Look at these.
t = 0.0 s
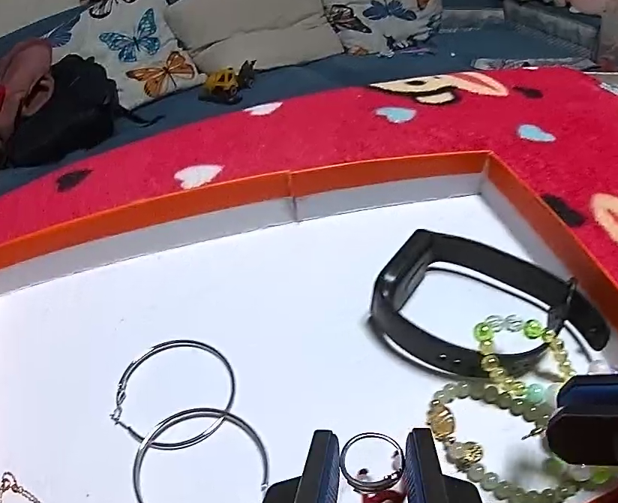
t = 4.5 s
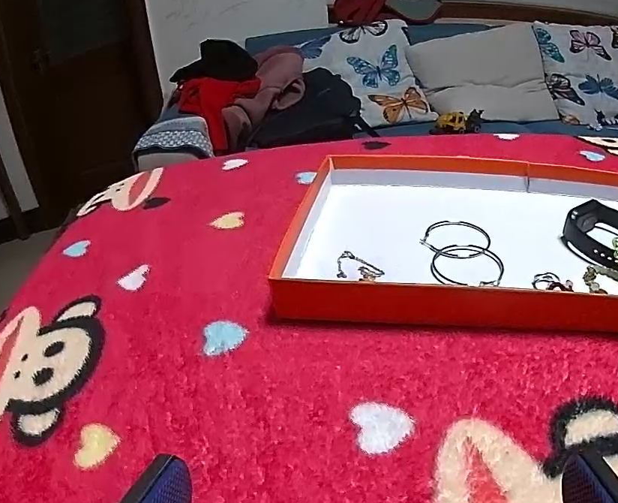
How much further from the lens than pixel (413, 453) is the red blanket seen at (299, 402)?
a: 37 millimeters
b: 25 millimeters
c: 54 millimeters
a
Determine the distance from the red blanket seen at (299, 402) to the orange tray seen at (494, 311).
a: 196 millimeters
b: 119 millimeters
b
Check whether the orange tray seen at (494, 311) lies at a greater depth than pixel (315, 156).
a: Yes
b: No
b
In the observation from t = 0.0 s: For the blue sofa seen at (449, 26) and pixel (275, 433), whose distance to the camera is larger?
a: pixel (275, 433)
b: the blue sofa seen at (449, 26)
b
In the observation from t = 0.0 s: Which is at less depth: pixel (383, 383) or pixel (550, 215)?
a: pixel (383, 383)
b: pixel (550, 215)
a
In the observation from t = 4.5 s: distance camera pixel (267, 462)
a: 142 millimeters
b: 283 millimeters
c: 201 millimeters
c
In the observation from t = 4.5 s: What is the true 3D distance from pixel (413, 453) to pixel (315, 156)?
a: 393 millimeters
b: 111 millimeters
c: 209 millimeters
a
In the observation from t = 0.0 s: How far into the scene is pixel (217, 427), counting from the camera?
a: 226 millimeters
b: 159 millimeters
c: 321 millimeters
b
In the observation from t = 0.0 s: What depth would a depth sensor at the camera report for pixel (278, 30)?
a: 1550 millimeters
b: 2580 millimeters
a
